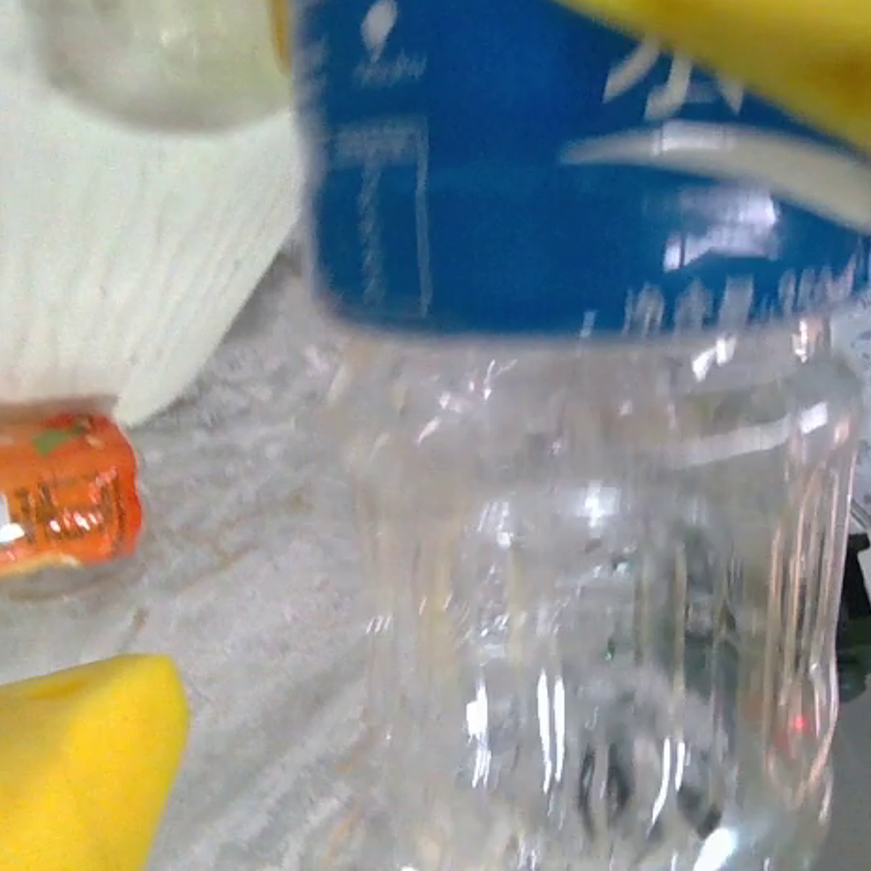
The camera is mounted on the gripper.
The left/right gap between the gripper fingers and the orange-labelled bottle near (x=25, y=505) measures eight inches left.
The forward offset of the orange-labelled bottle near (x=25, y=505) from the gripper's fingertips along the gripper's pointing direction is six inches.
